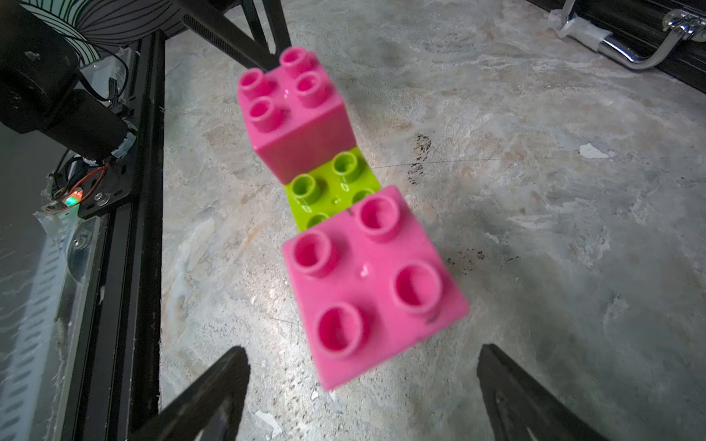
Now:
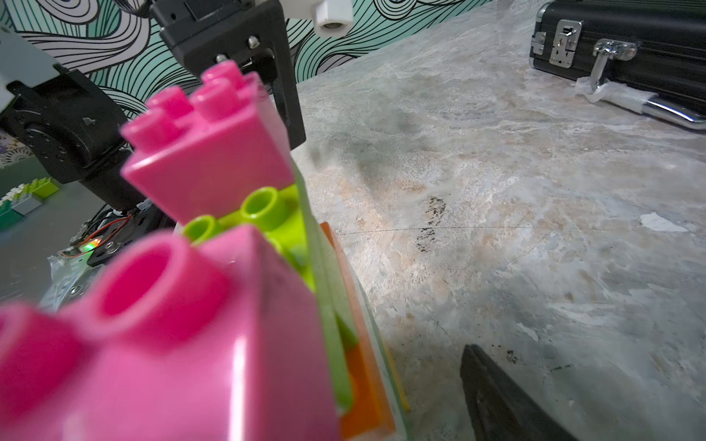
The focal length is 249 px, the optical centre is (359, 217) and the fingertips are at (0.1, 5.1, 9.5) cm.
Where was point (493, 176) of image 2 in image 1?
[471, 113]
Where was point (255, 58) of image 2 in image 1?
out of view
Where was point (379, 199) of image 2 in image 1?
[371, 137]
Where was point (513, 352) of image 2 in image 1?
[481, 252]
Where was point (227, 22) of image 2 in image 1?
out of view
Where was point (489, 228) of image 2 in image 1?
[467, 161]
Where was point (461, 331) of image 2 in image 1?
[445, 242]
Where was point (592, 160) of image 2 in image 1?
[552, 97]
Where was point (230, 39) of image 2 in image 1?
out of view
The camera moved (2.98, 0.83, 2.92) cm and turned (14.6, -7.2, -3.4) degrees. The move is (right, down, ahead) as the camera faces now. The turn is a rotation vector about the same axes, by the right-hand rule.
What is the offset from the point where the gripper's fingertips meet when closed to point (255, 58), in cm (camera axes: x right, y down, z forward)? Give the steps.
Same point in image 1: out of view, so can't triangulate
Depth by eye ≈ 16.5 cm
Right of the camera ≈ -6.9 cm
Down from the camera ≈ -9.9 cm
Offset = (right, down, depth) - fingertips = (-6.9, -9.9, 16.5) - (0.1, 5.1, 9.5) = (-7.0, -15.0, 7.0) cm
Between the fingers? no
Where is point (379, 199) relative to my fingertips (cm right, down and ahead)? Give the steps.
Same point in image 1: (371, 137)
Lens distortion: small
Without the rotation = (371, 137) rotated by (-14.6, 7.2, 3.4) degrees = (404, 204)
Parallax in x = 404 - 379 = 25 px
Pixels from centre = 404 - 359 = 45 px
Depth = (focal length × move right - pixels from centre × move ahead) / parallax = (249 × 2.98 - 45 × 2.92) / 25 = (742.02 - 131.4) / 25 = 610.62 / 25 = 24.4 cm
Right of the camera = (x - centre x) × depth / focal length = (379 - 359) × 24.4 / 249 = 2.0 cm
Down from the camera = (y - centre y) × depth / focal length = (199 - 217) × 24.4 / 249 = -1.8 cm
Offset = (right, down, depth) - fingertips = (2.0, -1.8, 24.4) - (0.1, 5.1, 9.5) = (1.9, -6.9, 14.9) cm
Between the fingers? no
